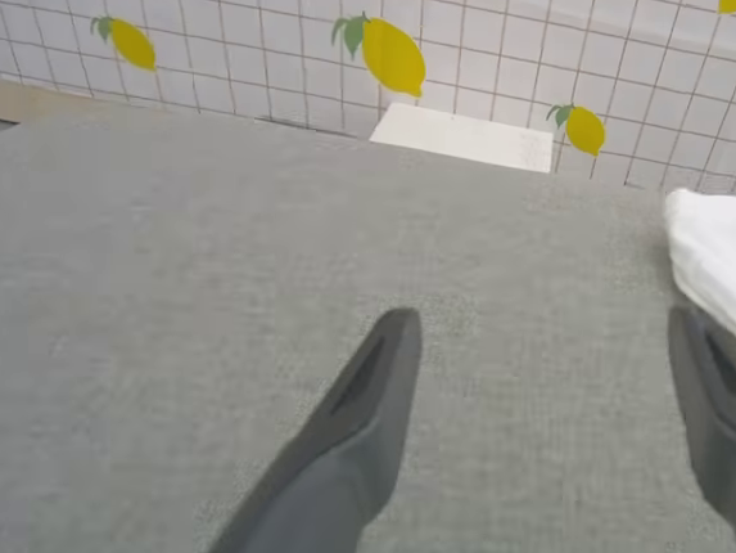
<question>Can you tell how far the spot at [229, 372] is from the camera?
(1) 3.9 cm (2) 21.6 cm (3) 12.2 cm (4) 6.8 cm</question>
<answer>(2) 21.6 cm</answer>
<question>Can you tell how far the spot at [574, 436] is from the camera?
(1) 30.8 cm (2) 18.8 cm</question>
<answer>(2) 18.8 cm</answer>
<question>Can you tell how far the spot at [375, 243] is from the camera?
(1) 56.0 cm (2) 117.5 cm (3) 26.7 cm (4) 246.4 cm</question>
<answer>(3) 26.7 cm</answer>
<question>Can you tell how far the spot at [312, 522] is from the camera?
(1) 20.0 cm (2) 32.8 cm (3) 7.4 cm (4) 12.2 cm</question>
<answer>(3) 7.4 cm</answer>
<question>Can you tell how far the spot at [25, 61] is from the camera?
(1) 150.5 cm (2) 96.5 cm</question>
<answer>(2) 96.5 cm</answer>
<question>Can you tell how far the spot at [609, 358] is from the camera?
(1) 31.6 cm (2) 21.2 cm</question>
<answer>(2) 21.2 cm</answer>
